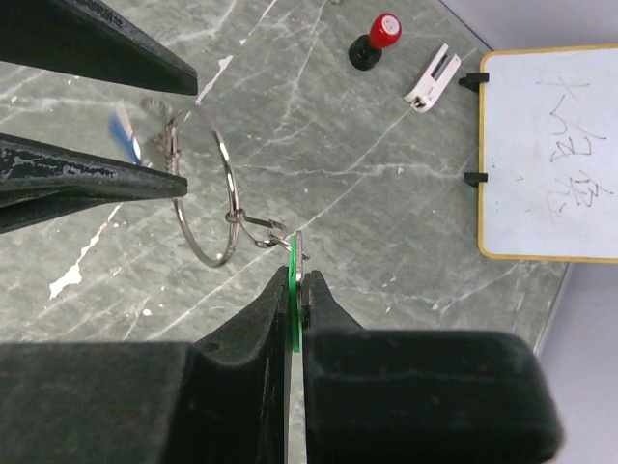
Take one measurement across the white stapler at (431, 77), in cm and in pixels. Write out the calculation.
Actual size ≈ 3.6 cm
Edges: (424, 72), (444, 87)
Apparent size = √((444 − 424)² + (87 − 72)²) = 25 px
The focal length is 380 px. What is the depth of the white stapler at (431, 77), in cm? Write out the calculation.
Depth = focal length × actual size ÷ apparent size = 380 × 3.6 ÷ 25 = 54.7 cm
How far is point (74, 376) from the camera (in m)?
0.033
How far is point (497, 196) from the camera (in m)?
0.532
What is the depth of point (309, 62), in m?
0.485
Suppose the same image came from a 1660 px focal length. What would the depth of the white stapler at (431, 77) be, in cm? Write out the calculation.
Depth = focal length × actual size ÷ apparent size = 1660 × 3.6 ÷ 25 = 239.0 cm
